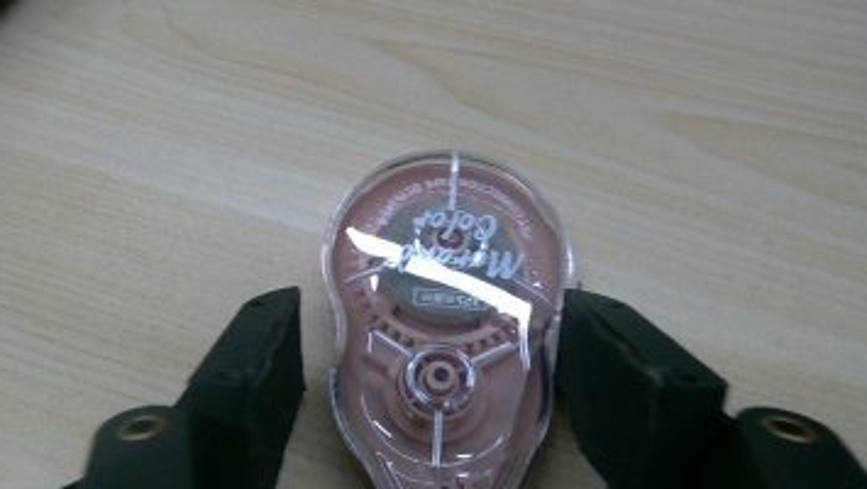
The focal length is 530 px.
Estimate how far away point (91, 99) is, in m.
0.149
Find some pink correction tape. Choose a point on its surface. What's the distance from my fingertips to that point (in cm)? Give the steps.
Where the fingertips would meet: pixel (427, 324), depth: about 11.2 cm
Pink correction tape: pixel (448, 260), depth: about 10.9 cm
Forward = object depth - fingertip depth = 10.9 - 11.2 = -0.3 cm
Right of the fingertips: about 0.4 cm
Down from the fingertips: about -1.3 cm
Total distance = sqrt(forward^2 + right^2 + down^2) = sqrt((-0.3)^2 + 0.4^2 + (-1.3)^2) = 1.4 cm
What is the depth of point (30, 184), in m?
0.135
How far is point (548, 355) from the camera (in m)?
0.091
